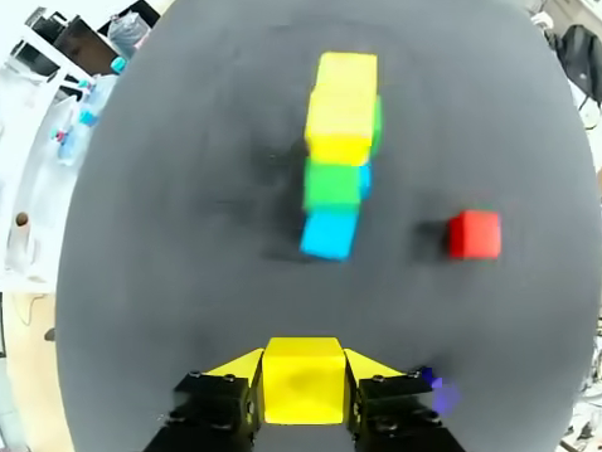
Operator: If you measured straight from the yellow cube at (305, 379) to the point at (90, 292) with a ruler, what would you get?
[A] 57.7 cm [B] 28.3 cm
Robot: B
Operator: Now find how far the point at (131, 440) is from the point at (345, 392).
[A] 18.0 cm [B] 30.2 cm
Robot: B
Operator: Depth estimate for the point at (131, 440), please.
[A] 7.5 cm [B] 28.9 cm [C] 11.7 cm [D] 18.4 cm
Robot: D
